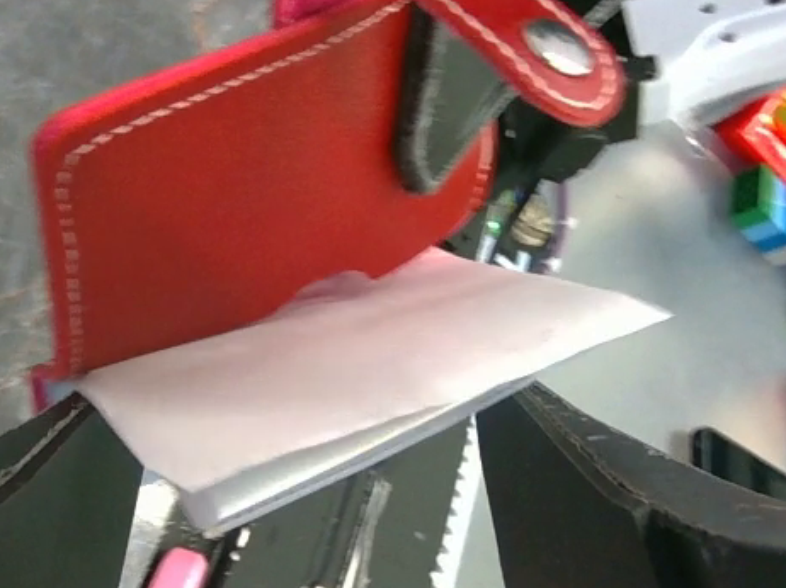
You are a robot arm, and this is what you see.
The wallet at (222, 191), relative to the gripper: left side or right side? Should be left.
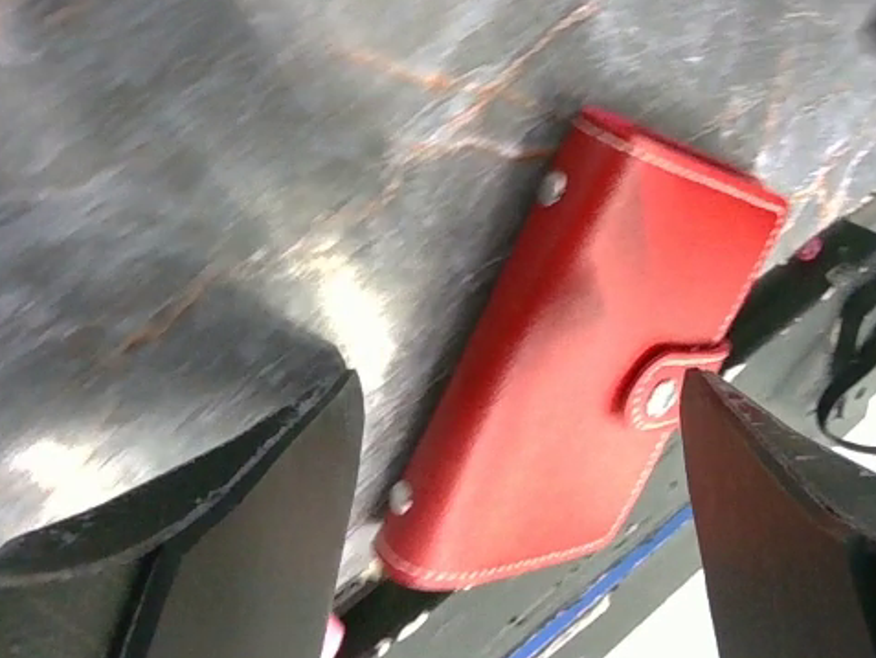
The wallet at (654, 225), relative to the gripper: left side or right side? Should be right.
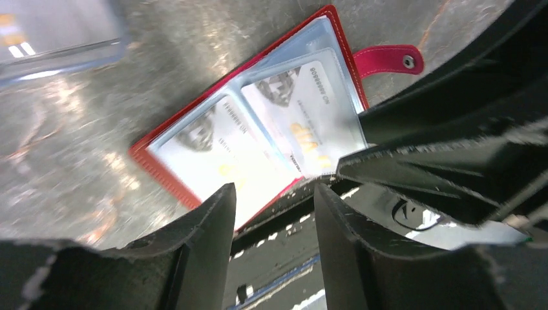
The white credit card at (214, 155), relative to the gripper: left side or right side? Should be left.
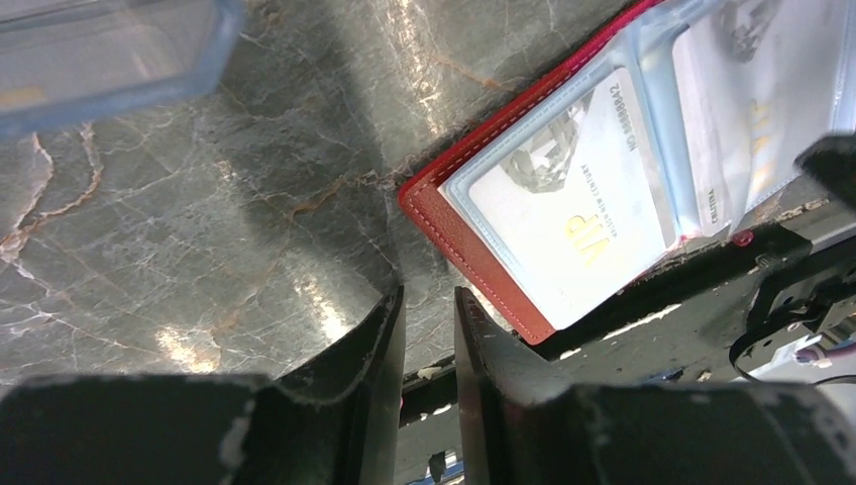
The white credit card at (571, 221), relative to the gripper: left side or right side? Should be right.
